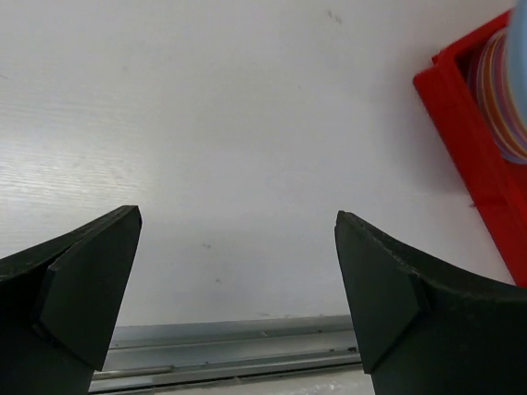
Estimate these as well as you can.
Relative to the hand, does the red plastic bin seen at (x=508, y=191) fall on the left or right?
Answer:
In the photo, the red plastic bin seen at (x=508, y=191) is found to the right of the gripper.
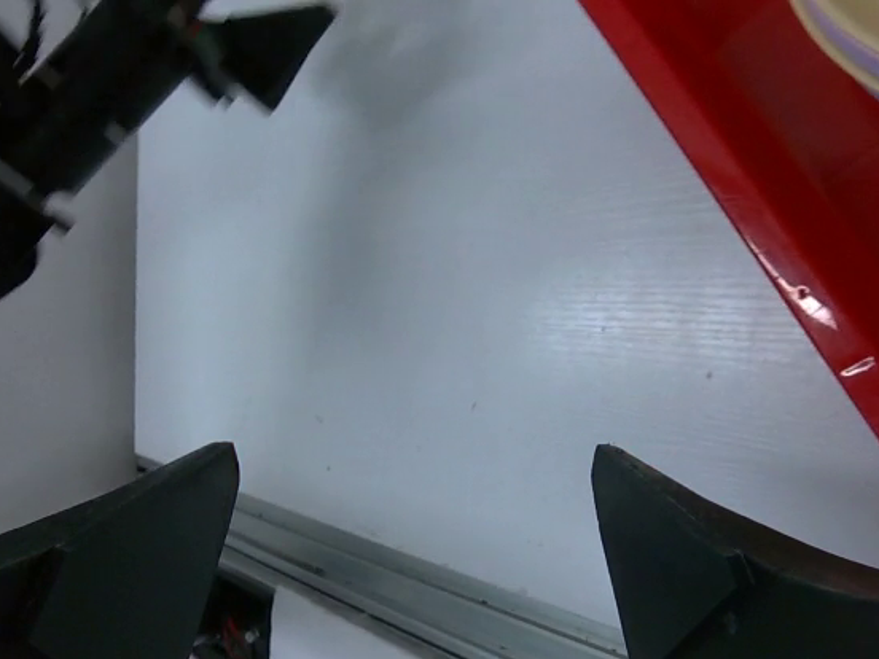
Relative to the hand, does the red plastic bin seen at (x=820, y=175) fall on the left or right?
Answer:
In the photo, the red plastic bin seen at (x=820, y=175) is found to the right of the gripper.
